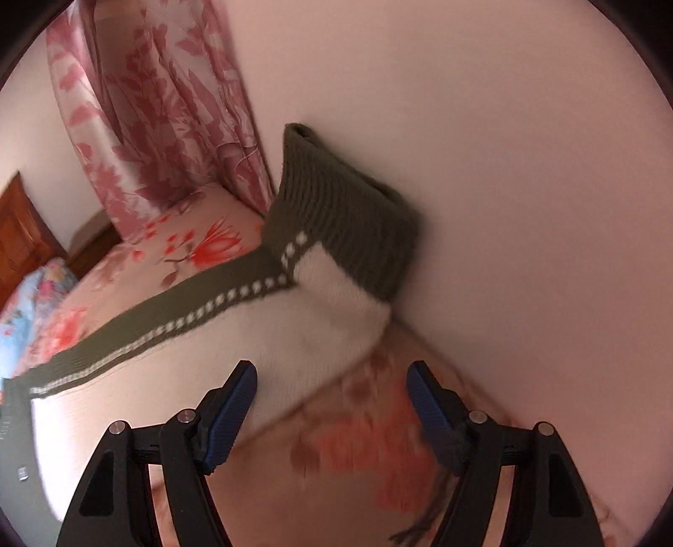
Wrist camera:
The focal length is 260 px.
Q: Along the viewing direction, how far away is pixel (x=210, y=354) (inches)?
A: 4.9 in
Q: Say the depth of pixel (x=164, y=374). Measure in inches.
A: 4.6 in
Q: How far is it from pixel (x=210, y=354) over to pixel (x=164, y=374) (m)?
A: 0.031 m
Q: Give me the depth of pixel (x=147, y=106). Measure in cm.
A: 17.9 cm
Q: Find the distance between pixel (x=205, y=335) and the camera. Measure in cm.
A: 13.2 cm
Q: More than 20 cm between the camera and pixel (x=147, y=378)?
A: No
